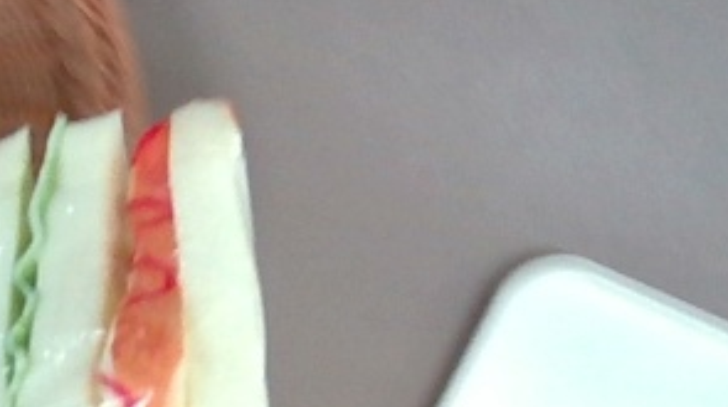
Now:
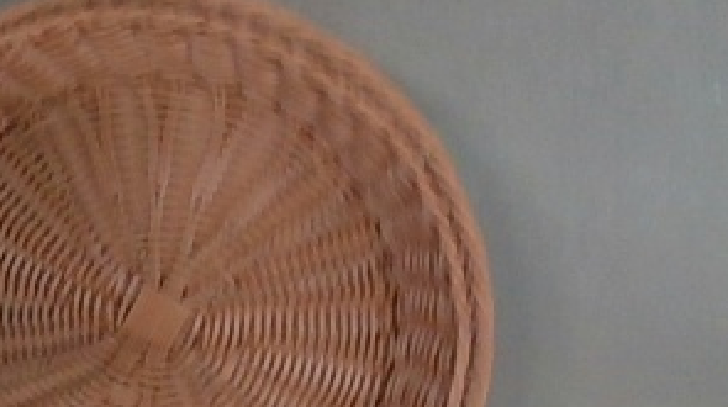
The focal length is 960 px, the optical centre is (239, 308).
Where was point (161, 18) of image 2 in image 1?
out of view
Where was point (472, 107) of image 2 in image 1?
out of view
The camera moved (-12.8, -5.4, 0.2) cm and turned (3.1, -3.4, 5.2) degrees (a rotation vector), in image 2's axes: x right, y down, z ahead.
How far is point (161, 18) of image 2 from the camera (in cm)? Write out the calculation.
Match in image 1: out of view, so can't triangulate
Depth: about 37.7 cm
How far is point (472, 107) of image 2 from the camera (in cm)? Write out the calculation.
Match in image 1: out of view, so can't triangulate
Depth: about 43.3 cm
